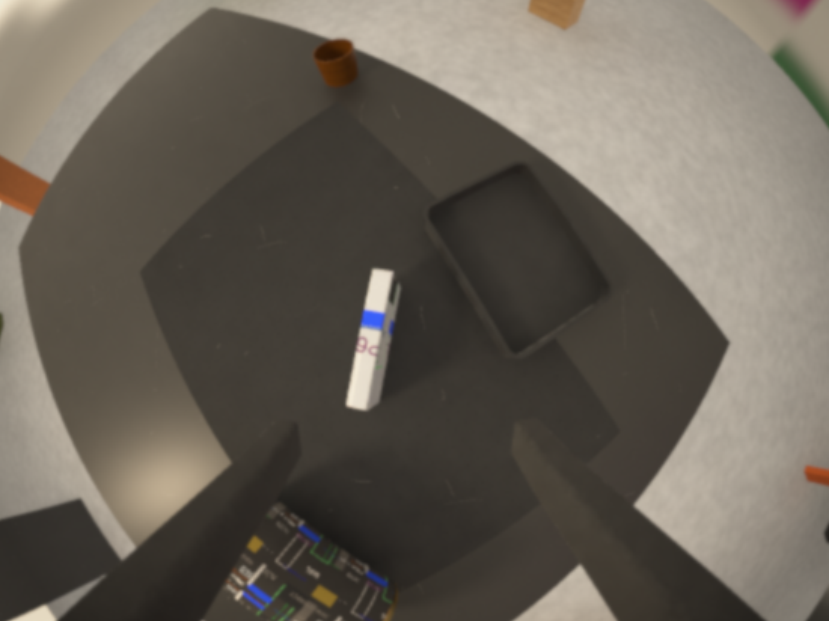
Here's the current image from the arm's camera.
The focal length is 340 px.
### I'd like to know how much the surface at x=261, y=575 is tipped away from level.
27°

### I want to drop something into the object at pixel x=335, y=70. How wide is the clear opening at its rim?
3 centimetres

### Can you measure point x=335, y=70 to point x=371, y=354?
24 centimetres

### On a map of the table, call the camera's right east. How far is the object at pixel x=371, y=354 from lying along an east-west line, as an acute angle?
80°

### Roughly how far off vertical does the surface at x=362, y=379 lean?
89°

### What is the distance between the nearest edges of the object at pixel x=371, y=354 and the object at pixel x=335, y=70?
19 centimetres

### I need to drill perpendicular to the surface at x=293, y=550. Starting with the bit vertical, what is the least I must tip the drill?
65°

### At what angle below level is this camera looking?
80°

